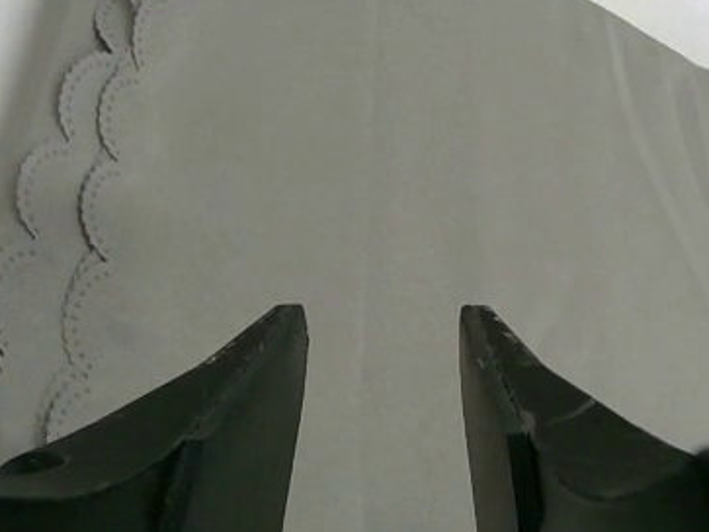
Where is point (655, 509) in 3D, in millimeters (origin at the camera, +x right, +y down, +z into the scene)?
(17, 14, 42)

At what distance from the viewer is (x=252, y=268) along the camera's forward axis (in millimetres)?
265

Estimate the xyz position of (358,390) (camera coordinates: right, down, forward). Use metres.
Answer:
(0.002, 0.043, 0.272)

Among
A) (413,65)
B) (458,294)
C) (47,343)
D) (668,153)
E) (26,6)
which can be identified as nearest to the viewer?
(47,343)

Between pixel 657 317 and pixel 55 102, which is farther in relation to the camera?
pixel 657 317

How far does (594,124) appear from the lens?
38.5 centimetres

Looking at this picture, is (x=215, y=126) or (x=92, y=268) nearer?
(x=92, y=268)

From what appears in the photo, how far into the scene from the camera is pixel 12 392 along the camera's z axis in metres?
0.206

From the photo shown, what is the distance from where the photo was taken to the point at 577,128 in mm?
377

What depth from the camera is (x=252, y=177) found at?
0.276 metres

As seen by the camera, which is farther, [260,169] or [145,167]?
[260,169]

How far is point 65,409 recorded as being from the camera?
0.213 metres

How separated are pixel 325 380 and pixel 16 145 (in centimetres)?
12.4

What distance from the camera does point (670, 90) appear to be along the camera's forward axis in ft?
1.406

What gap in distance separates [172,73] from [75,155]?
0.050 m

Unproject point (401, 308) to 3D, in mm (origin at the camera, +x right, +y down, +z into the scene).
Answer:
(18, 16, 293)

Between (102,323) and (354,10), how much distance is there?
17.5cm

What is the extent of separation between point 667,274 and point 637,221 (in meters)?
0.031

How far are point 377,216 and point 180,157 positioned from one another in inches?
3.14

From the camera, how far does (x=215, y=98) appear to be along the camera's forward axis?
276mm

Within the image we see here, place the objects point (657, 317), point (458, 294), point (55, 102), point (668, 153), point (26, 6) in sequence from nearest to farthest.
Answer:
point (55, 102) → point (26, 6) → point (458, 294) → point (657, 317) → point (668, 153)

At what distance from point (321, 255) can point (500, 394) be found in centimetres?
18.8

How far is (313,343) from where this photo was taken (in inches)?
10.56
